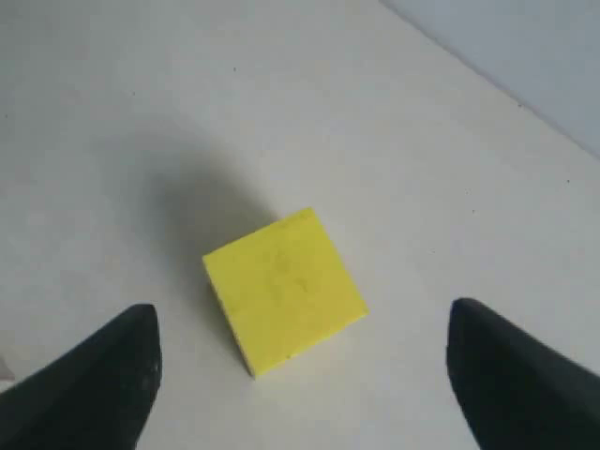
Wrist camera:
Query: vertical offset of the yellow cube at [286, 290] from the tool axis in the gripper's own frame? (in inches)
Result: down: 1.3
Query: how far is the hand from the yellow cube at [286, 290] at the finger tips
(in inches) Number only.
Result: 3.5
